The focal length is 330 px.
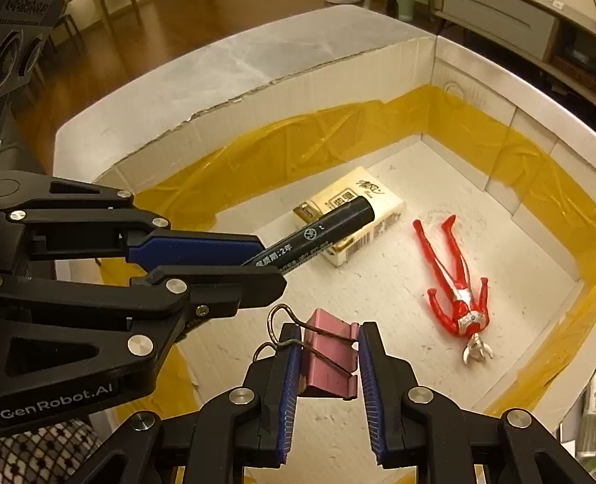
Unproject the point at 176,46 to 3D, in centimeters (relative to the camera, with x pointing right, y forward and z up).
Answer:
(-84.0, 182.2, 130.7)

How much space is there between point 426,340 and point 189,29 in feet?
8.565

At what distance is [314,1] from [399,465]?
2657 millimetres

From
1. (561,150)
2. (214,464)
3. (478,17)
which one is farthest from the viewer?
(478,17)

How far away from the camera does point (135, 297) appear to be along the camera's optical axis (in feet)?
0.293

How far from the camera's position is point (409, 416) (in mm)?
71

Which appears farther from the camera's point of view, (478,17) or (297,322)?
(478,17)

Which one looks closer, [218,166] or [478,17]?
[218,166]

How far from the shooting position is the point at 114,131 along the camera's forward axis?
1.374 ft

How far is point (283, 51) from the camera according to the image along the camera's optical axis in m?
0.481

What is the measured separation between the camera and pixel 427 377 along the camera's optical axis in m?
0.195

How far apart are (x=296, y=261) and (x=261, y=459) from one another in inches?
3.36

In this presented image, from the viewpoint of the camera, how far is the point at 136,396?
0.254ft

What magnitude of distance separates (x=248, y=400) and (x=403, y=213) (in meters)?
0.226

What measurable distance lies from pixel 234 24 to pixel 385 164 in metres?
2.180

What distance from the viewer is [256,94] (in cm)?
19.1

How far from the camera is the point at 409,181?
0.290 m

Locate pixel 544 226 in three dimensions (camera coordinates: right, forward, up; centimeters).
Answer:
(20.9, 22.4, 1.4)

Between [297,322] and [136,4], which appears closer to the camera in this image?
[297,322]

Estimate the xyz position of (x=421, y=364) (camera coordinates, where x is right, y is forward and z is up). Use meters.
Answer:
(0.083, 0.201, -0.084)

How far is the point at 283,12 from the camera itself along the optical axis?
187.8 cm

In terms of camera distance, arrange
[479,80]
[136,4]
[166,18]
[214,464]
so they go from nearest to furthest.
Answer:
1. [214,464]
2. [479,80]
3. [166,18]
4. [136,4]

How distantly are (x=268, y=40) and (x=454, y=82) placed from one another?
16.15 inches
